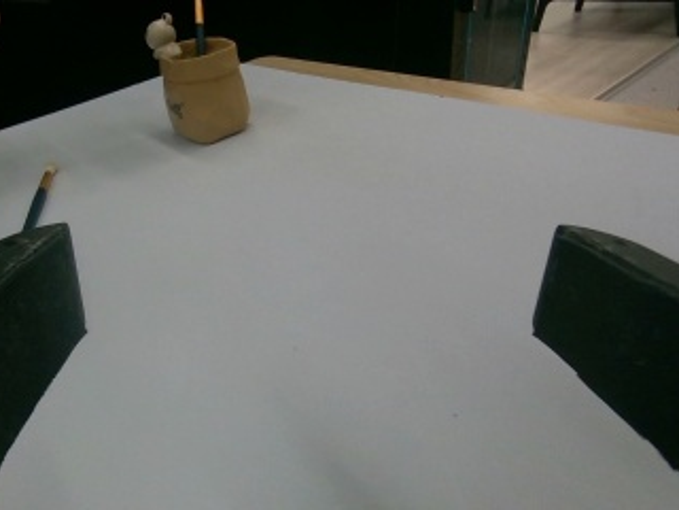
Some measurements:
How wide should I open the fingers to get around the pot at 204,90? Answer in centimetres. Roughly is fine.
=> 7 cm, roughly.
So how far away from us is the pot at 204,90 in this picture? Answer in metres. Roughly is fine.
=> Its depth is about 0.40 m.
